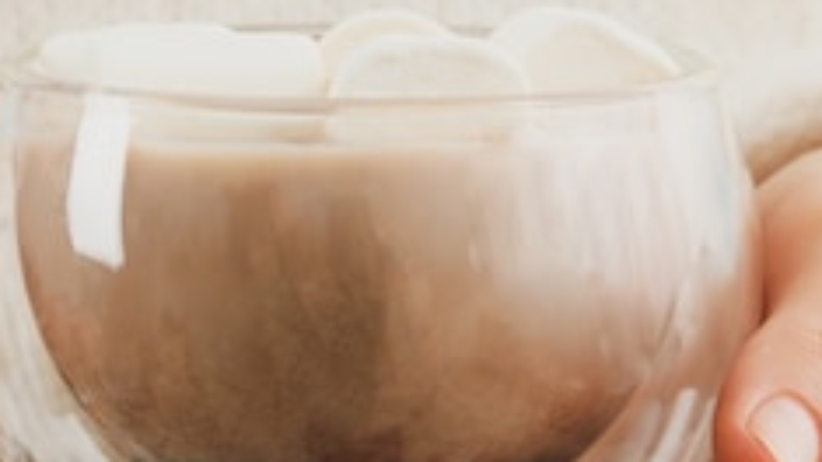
spatial distance the glass cup @ (334, 337) to the marshmallow @ (187, 61): 0.040 m
point-to-point distance point (627, 246)–point (729, 246): 0.024 m
depth reading for the marshmallow @ (187, 61): 0.418 m
point (627, 246) distance from viewpoint: 0.416 m
depth at the glass cup: 0.407 m
